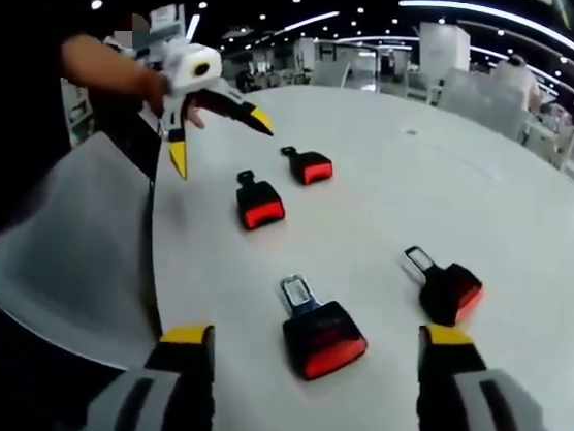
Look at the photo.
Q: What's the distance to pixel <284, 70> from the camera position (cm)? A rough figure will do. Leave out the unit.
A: 464
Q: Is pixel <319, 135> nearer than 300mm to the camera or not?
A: Nope
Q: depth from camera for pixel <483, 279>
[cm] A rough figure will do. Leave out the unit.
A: 15
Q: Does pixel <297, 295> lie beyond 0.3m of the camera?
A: Nope
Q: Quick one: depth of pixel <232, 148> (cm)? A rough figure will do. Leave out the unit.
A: 50
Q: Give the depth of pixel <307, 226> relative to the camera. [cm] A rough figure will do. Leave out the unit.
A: 25
